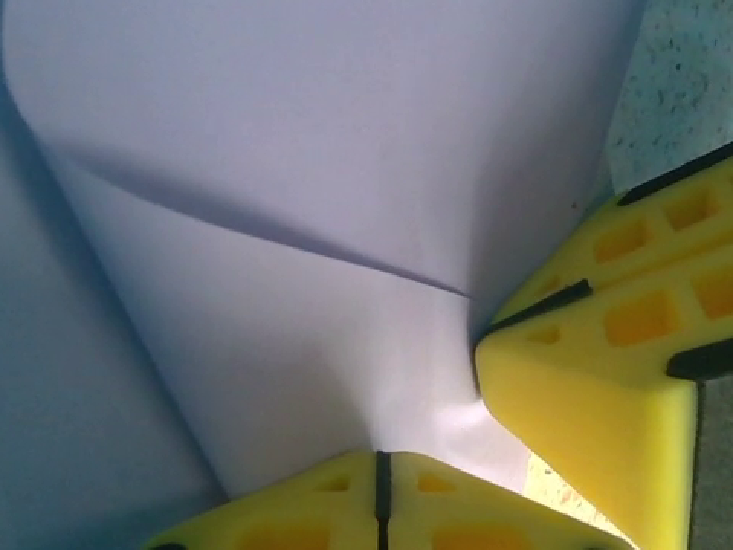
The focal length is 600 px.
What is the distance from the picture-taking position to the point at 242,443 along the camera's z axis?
0.079 m

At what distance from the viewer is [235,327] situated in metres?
0.075

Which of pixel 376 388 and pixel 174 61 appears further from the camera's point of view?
pixel 376 388

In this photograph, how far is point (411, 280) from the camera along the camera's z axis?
0.092 metres

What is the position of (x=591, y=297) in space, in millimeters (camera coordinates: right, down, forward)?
(35, 3, 93)

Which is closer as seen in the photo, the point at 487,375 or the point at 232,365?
the point at 232,365

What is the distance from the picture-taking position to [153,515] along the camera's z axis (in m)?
0.074

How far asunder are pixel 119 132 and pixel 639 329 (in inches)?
2.90

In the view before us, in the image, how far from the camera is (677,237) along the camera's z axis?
9.1 cm

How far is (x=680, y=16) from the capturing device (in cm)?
12.3

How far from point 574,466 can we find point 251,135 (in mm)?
67

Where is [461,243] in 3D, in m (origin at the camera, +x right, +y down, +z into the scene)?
(0.016, -0.005, 0.097)

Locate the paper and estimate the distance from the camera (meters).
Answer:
[315,129], 0.077 meters

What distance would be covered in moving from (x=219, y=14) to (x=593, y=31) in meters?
0.072

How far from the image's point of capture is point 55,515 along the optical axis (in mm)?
67

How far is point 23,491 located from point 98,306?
22 millimetres

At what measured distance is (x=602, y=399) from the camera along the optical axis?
0.255 feet
